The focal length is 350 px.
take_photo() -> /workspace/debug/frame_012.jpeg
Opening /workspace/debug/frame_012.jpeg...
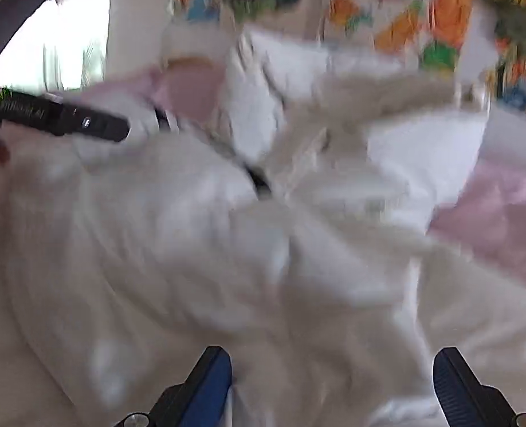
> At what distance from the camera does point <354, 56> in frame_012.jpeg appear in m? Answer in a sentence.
The range from the camera to point <354, 56> in frame_012.jpeg is 0.417 m.
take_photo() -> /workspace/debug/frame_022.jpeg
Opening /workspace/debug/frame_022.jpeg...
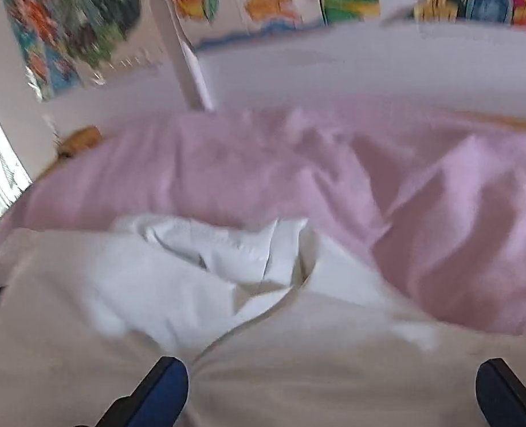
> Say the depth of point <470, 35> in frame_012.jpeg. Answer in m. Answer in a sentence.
Point <470, 35> in frame_012.jpeg sits 0.436 m from the camera.
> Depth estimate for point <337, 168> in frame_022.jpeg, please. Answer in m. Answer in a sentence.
As far as I can tell, point <337, 168> in frame_022.jpeg is 0.273 m from the camera.
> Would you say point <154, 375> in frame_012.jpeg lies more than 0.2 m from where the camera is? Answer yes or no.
no
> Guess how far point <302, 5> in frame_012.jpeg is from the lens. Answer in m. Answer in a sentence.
The estimated depth of point <302, 5> in frame_012.jpeg from the camera is 0.622 m.
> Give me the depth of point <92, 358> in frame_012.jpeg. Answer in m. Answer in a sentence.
The distance between the lens and point <92, 358> in frame_012.jpeg is 0.123 m.
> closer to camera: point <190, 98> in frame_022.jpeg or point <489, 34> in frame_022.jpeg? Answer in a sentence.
For point <190, 98> in frame_022.jpeg versus point <489, 34> in frame_022.jpeg, closer to the camera is point <489, 34> in frame_022.jpeg.
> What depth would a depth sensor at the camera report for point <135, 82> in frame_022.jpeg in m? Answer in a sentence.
Point <135, 82> in frame_022.jpeg has a depth from the camera of 0.531 m.
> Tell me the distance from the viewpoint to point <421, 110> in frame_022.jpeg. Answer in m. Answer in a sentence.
Measured from the camera, point <421, 110> in frame_022.jpeg is 0.308 m away.
